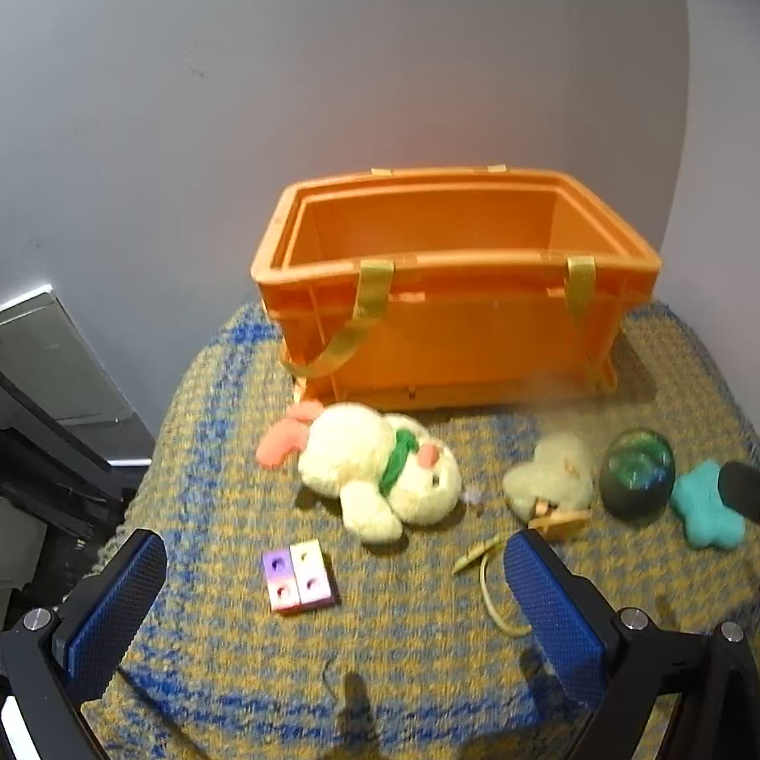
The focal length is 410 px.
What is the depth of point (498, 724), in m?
0.181
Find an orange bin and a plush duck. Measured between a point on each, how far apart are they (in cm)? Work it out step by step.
Orange bin: at (500, 282), depth: about 24.0 cm
Plush duck: at (389, 474), depth: about 25.9 cm
Offset across the image: about 14.3 cm
Depth offset = 25.9 - 24.0 = 1.9 cm
Total distance = sqrt(offset across the image^2 + depth offset^2) = sqrt(14.3^2 + 1.9^2) = 14.4 cm
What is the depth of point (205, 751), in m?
0.189
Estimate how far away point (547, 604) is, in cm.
8.2
